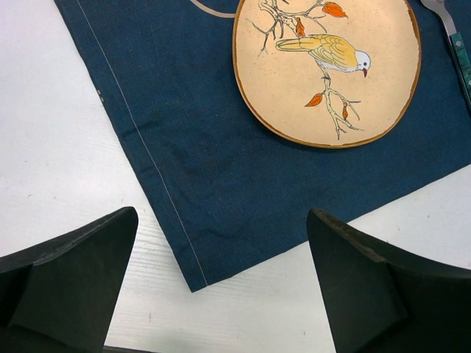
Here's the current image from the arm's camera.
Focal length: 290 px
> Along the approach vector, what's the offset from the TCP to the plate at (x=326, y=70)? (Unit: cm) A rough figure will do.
20 cm.
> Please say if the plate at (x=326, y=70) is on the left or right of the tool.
Right.
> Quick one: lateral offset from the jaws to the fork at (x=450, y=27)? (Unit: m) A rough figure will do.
Right 0.25 m.
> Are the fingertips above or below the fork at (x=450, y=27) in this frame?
Below.
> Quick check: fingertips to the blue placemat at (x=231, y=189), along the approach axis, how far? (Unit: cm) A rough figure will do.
10 cm.
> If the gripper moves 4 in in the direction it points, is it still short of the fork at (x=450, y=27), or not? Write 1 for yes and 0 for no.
1
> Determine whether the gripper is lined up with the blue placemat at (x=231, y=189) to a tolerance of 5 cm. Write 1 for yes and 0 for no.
0
